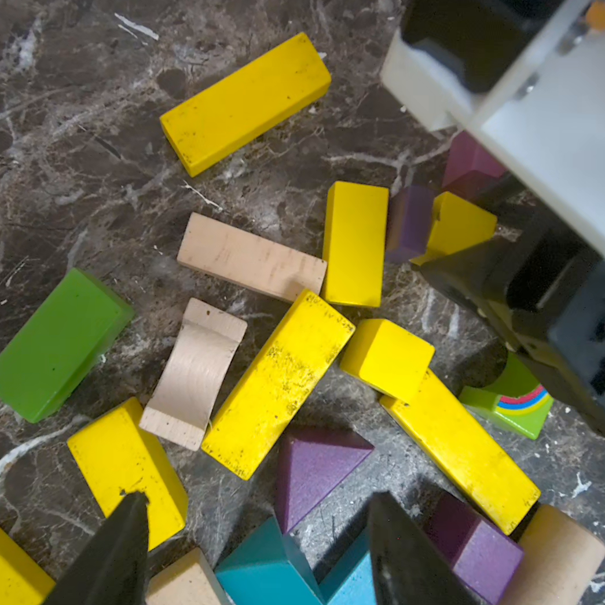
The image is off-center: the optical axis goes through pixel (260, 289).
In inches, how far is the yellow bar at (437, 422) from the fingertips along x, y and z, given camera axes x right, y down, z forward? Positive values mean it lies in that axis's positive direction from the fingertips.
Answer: (3.7, 0.5, 4.3)
